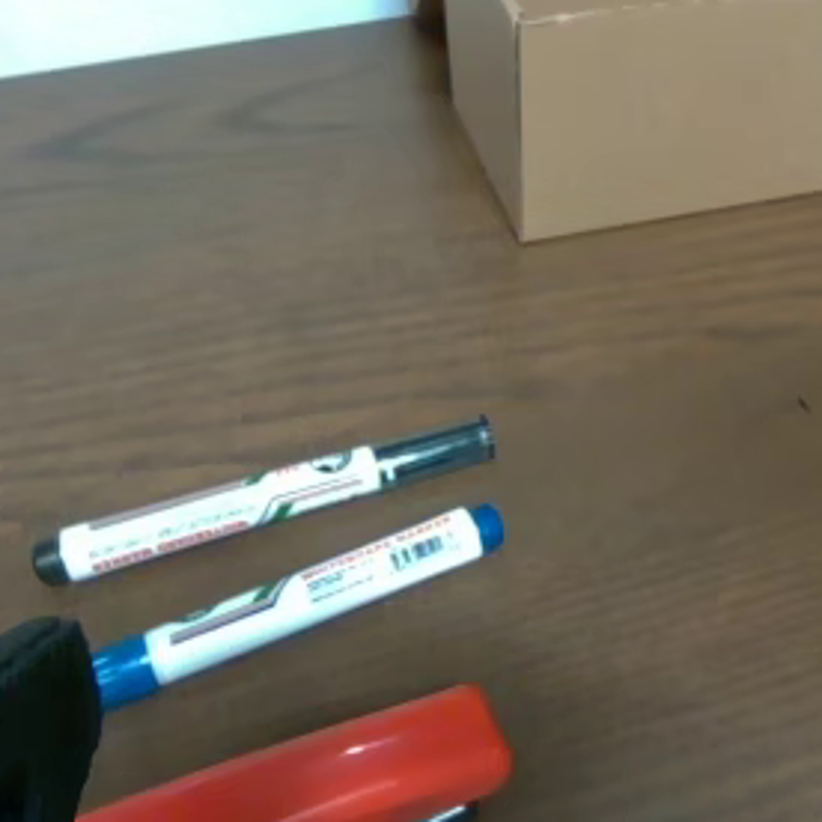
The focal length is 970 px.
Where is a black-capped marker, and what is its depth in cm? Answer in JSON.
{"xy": [266, 501], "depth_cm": 29.3}
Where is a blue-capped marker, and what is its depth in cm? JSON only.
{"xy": [299, 600], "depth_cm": 26.5}
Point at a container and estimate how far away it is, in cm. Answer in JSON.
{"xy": [707, 49], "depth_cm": 37.0}
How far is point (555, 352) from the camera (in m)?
0.360
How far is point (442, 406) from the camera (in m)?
0.338
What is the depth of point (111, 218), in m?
0.432
